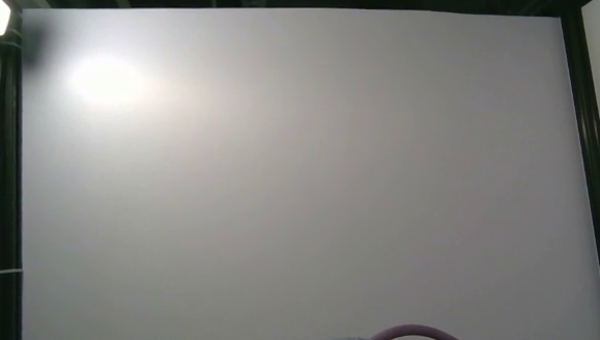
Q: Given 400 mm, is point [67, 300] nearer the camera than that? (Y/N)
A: N
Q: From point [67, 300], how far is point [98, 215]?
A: 131 mm
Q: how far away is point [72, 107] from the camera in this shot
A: 728 mm
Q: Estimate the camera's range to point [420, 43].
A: 810 mm
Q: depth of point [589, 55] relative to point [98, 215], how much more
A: 108 mm
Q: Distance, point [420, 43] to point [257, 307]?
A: 545 mm
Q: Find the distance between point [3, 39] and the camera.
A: 704 mm
